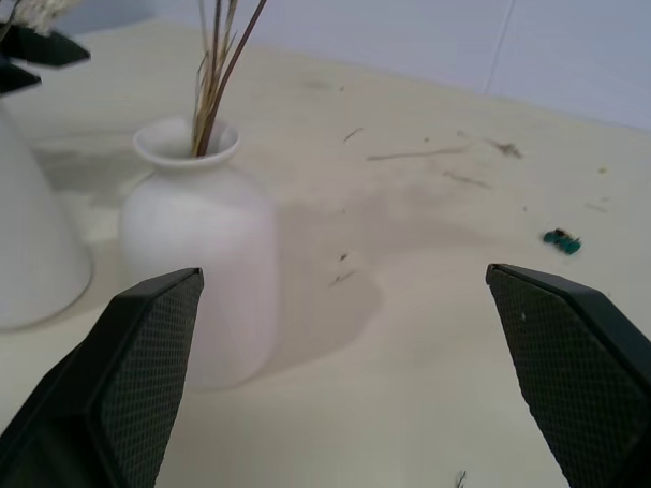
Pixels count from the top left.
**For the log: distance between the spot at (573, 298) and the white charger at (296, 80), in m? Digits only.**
no white charger visible

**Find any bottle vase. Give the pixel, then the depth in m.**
(232, 259), 0.197 meters

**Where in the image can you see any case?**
not in this picture

